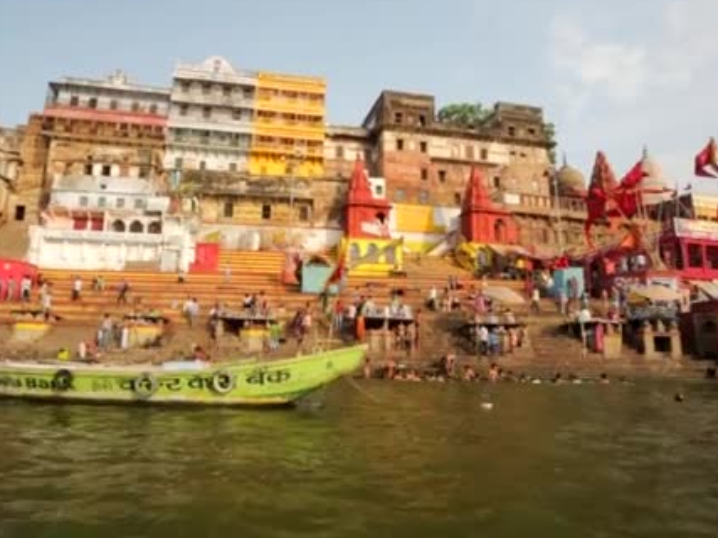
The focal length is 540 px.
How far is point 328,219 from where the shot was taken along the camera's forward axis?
144 feet

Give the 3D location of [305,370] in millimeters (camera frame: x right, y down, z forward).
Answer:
(-1328, 2469, 13123)

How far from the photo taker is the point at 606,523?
635cm

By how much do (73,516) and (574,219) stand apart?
48106 mm

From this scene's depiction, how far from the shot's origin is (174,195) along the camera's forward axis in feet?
127

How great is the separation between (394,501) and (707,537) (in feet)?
10.8

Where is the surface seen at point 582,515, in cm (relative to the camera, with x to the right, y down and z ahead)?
(258, 286, 659)

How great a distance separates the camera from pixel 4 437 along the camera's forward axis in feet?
31.6

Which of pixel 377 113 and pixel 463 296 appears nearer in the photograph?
pixel 463 296

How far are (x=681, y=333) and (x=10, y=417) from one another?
92.4 feet

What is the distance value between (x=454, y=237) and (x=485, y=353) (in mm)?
21444

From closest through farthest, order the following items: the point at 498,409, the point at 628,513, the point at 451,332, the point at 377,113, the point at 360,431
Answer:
the point at 628,513 < the point at 360,431 < the point at 498,409 < the point at 451,332 < the point at 377,113

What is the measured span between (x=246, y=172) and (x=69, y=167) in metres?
14.7

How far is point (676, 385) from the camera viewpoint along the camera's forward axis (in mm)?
22041

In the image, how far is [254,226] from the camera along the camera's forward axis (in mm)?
40795

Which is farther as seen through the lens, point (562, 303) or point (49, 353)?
point (562, 303)

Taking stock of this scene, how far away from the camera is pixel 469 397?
55.9 feet

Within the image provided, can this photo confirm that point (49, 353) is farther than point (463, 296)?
No

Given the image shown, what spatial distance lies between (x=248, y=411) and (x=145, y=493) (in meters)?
6.46

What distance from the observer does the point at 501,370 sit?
22.6 meters

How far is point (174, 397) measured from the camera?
13.2m

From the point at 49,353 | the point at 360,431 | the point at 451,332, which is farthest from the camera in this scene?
the point at 451,332

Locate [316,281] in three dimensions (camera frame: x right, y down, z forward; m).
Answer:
(-2.27, 0.66, 28.58)
